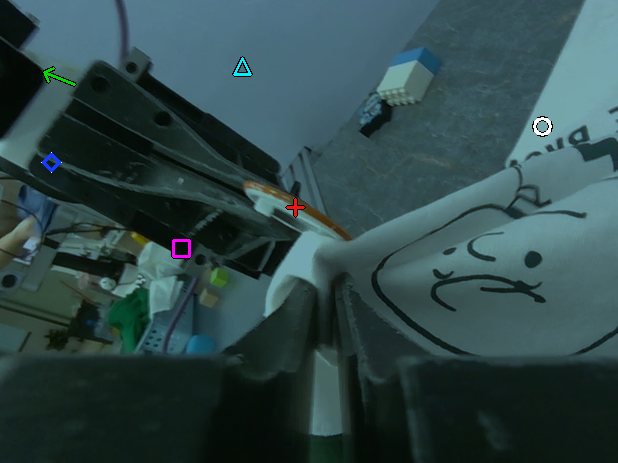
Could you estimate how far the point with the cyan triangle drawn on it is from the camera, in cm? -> 67.9
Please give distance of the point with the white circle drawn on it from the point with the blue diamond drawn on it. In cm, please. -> 34.1
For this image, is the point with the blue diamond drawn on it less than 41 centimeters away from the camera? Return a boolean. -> True
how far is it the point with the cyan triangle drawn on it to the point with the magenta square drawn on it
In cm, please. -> 52.7
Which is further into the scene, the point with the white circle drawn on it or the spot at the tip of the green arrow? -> point with the white circle drawn on it
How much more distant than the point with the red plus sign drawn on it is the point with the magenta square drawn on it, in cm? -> 8.0
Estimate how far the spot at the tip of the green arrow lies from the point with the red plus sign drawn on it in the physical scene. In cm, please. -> 14.8
